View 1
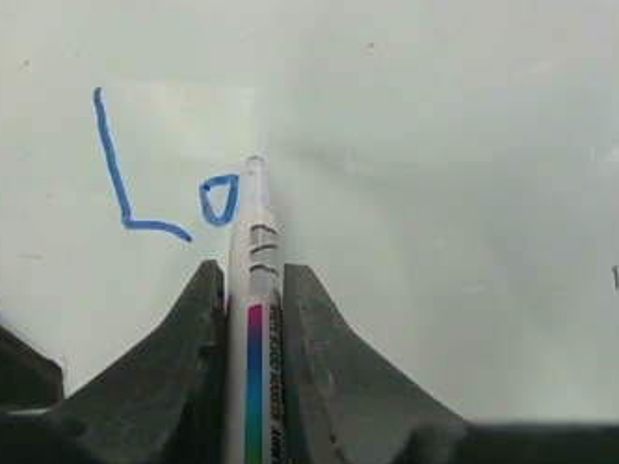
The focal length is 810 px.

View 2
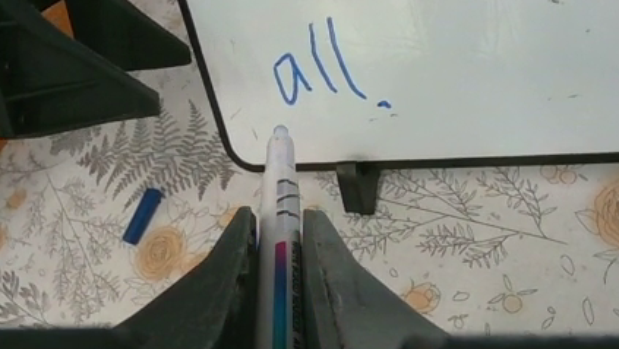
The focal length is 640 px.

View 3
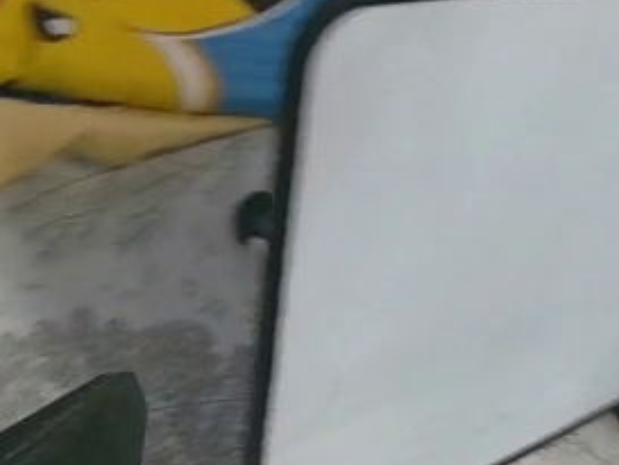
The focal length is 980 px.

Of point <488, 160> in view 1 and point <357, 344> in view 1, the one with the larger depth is point <488, 160> in view 1.
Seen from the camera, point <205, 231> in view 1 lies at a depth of 8.9 in.
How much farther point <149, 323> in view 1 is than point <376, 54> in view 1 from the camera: 1.9 in.
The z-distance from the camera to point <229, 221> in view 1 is 8.8 in.
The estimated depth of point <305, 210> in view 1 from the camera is 8.5 in.
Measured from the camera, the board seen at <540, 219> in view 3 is 12.6 in away.
